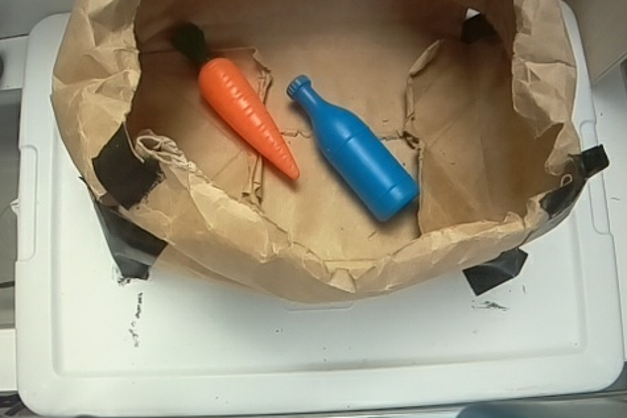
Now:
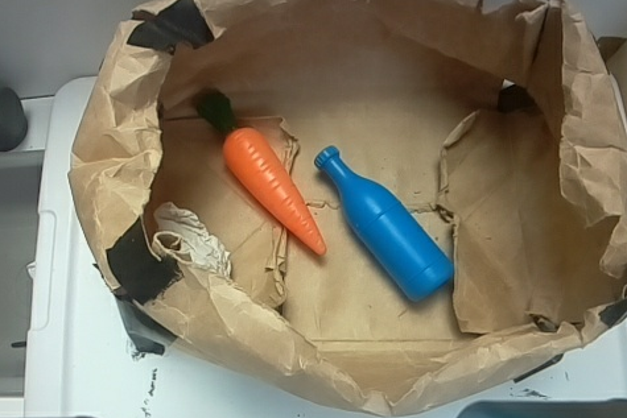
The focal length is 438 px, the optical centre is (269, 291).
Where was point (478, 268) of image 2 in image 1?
[442, 189]
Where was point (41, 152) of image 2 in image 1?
[18, 90]
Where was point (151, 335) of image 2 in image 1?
[136, 255]
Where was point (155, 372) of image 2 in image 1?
[140, 296]
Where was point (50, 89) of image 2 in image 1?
[25, 27]
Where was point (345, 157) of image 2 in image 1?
[316, 86]
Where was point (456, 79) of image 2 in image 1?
[421, 11]
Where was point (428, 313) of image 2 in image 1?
[396, 233]
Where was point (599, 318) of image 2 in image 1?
[540, 205]
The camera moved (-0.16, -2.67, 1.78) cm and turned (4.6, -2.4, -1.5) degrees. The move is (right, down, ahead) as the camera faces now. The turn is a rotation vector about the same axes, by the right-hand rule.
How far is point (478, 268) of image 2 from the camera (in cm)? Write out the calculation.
Match in image 1: (442, 189)
Lens distortion: small
With the camera's turn undone = (442, 189) rotated by (-4.6, 2.4, 1.5) degrees = (463, 229)
Disparity in y = 229 − 268 = -39 px
Pixels from centre = 229 − 291 = -62 px
Depth = (focal length × move down − pixels from centre × move ahead) ÷ disparity = (438 × (-2.67) − (-62) × 1.78) ÷ (-39) = (-1169.46 − (-110.36)) ÷ (-39) = -1059.1 ÷ (-39) = 27.2 cm
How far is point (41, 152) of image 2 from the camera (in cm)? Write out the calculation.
Match in image 1: (18, 90)
Lens distortion: too large to triangulate
Estimated depth ≈ 32.2 cm
